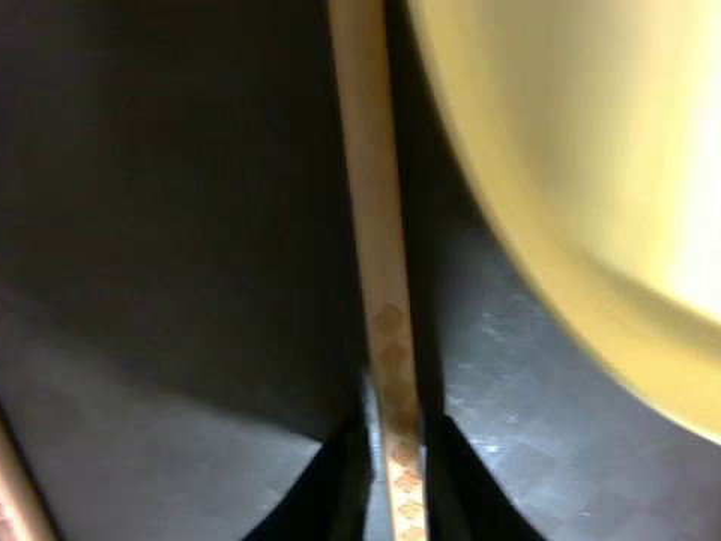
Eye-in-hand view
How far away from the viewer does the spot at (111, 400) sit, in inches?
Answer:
Approximately 3.7 inches
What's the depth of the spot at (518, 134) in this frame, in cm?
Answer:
Approximately 7.1 centimeters
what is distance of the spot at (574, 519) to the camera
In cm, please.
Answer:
Approximately 10.6 centimeters
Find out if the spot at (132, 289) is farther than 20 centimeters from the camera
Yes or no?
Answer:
No
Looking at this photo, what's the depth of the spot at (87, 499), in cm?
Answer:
Approximately 10.1 centimeters
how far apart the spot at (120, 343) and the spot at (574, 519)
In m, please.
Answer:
Approximately 0.101 meters
